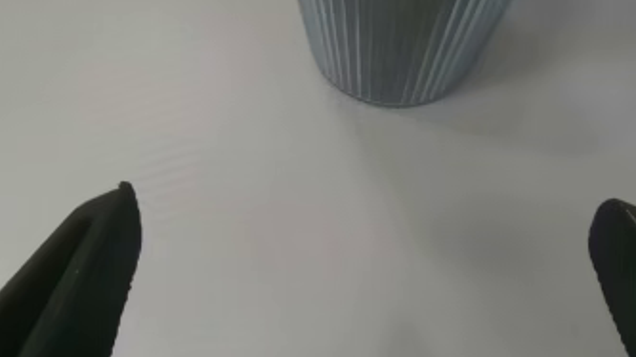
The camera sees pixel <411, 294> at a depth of 0.231 m.
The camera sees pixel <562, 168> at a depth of 0.243 m.
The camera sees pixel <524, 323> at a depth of 0.227 m.
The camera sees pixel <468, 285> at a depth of 0.232 m.
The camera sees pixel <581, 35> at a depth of 0.259 m.
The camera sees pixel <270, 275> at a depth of 0.236 m.
